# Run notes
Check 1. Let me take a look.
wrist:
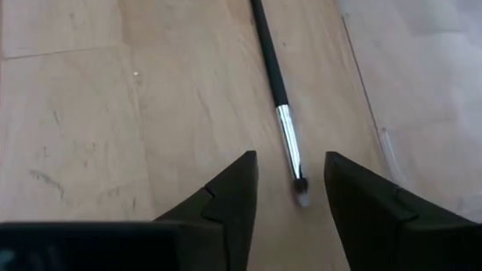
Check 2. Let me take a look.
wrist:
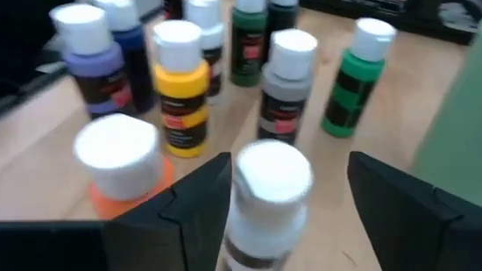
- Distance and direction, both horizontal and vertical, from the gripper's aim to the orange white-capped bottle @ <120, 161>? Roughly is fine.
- 59 millimetres left; 7 millimetres up
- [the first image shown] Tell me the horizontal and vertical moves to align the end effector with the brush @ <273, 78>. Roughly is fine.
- 6 millimetres left; 28 millimetres up
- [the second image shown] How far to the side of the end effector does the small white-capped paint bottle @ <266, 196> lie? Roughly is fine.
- 9 millimetres left
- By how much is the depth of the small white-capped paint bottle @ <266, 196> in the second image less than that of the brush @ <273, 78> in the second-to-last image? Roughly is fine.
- 26 millimetres
